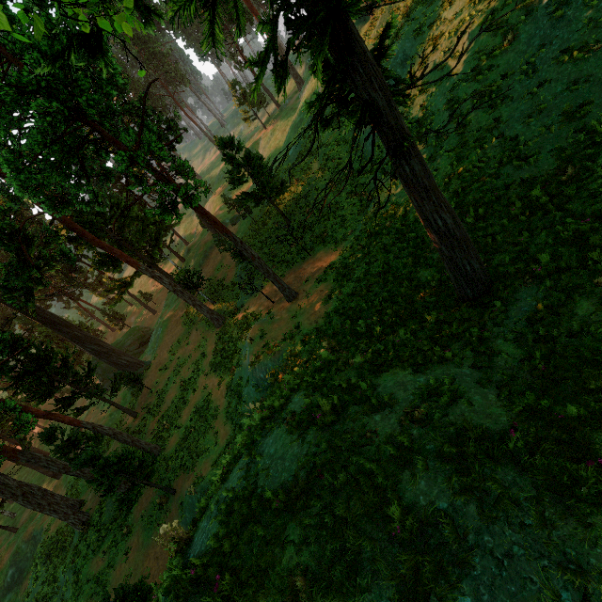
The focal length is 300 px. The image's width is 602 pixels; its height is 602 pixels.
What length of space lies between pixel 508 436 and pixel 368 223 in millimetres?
14962

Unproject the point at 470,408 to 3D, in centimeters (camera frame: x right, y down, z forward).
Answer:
(295, 187, 524)

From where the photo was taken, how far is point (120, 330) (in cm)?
5212

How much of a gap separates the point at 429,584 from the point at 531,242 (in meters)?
9.22

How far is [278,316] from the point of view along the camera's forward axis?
771 inches

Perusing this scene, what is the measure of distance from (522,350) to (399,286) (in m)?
6.27

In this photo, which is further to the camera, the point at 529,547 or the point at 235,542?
the point at 235,542

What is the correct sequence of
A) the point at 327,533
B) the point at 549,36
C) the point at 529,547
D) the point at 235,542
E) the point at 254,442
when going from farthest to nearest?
the point at 549,36, the point at 254,442, the point at 235,542, the point at 327,533, the point at 529,547

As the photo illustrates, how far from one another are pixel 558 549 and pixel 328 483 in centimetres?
298

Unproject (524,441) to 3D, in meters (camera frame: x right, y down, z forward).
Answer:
(3.22, 2.03, 4.34)

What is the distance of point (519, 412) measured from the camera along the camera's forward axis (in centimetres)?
484

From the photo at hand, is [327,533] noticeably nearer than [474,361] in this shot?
Yes

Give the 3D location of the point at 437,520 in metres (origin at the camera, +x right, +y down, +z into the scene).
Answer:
(1.77, 2.84, 3.89)

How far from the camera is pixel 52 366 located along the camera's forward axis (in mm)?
23641

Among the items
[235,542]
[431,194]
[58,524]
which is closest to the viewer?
[235,542]

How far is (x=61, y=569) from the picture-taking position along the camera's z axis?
21.0m

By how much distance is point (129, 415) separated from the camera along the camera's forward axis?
28219 mm

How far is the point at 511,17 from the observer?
12359 mm

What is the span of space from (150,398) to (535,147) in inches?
1302

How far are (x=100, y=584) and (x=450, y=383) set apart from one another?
24154 mm

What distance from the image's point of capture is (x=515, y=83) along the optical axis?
1166cm

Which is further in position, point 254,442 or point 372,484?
point 254,442

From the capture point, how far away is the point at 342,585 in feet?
13.0
